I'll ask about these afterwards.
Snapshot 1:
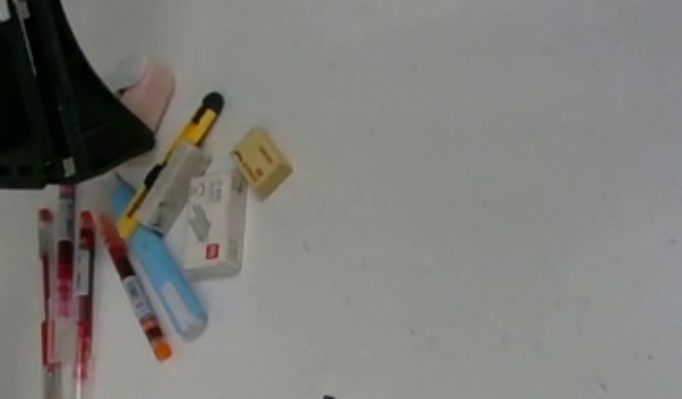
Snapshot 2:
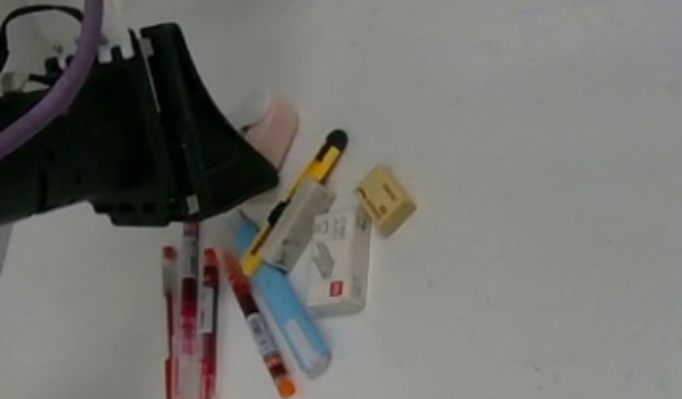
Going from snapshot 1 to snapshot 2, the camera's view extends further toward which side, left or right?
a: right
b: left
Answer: b
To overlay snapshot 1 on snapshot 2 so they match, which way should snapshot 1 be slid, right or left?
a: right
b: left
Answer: a
